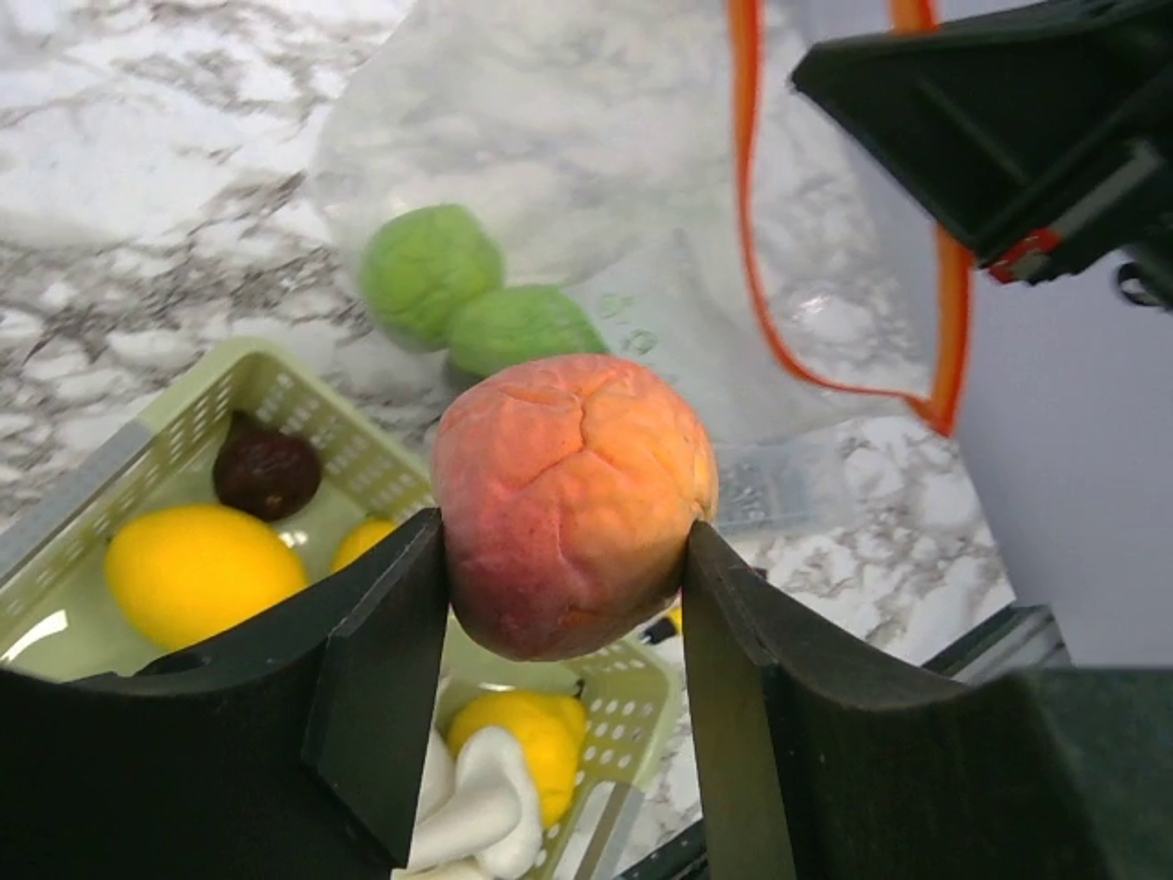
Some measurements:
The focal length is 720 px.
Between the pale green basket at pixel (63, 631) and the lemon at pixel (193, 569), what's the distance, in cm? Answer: 7.8
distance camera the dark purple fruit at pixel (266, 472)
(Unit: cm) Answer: 34.3
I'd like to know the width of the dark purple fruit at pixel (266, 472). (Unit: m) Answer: 0.048
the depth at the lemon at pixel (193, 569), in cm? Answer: 30.4
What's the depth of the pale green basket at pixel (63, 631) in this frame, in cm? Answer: 32.1
